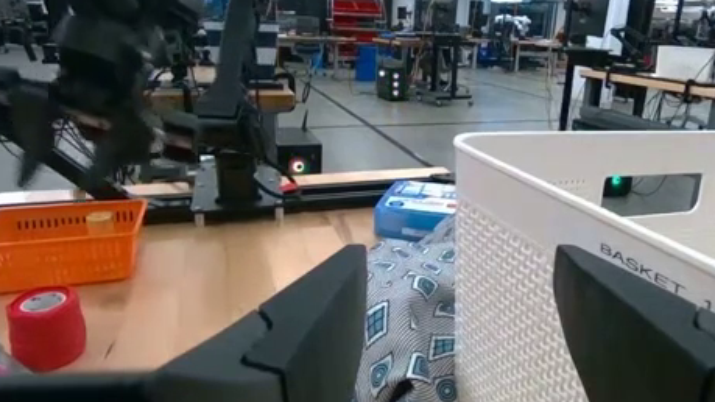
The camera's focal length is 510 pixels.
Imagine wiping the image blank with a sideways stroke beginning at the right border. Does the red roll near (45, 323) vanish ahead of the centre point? no
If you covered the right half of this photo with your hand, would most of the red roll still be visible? yes
